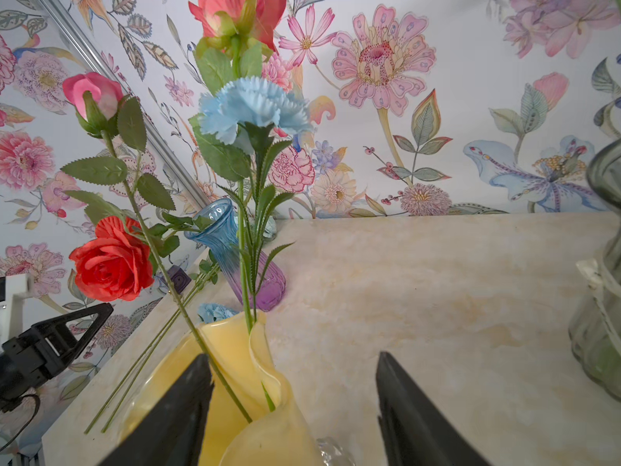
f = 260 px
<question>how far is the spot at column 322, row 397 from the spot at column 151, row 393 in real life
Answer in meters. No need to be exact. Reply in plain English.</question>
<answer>~0.24 m</answer>
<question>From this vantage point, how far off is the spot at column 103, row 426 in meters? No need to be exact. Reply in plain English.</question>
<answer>That's 0.53 m.</answer>
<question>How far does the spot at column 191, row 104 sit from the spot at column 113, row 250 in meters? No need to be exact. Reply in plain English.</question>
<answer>Straight line: 0.52 m.</answer>
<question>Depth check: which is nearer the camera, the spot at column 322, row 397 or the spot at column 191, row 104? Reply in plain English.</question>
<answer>That would be the spot at column 322, row 397.</answer>
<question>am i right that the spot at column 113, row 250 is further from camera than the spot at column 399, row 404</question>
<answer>Yep</answer>
